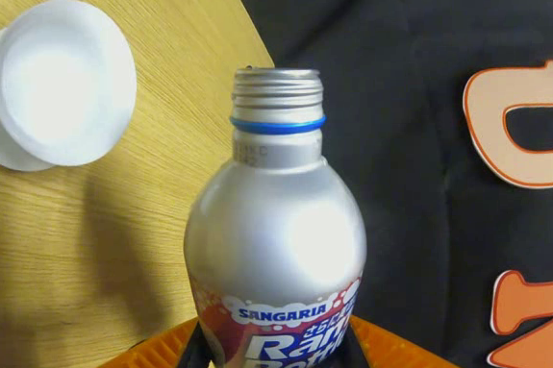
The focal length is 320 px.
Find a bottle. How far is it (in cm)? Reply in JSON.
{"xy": [273, 226], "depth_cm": 8.4}
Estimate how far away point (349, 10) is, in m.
0.55
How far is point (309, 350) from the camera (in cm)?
10.2
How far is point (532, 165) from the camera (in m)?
0.42
